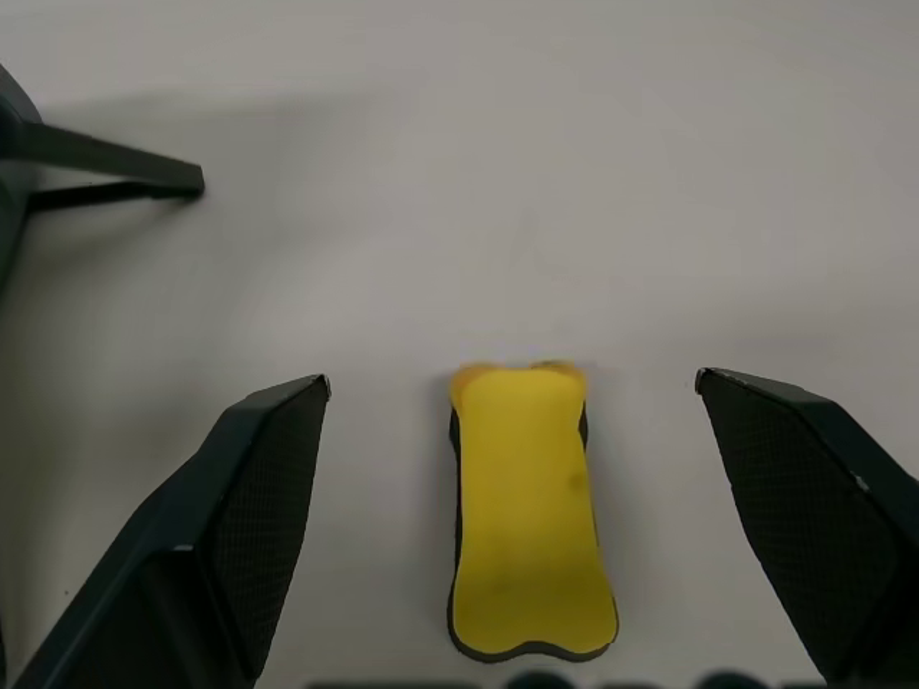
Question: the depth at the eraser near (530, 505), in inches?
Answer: 5.3 in.

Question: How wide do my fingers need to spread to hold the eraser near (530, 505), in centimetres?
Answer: 3.2 cm.

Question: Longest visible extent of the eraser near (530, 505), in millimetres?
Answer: 68 mm.

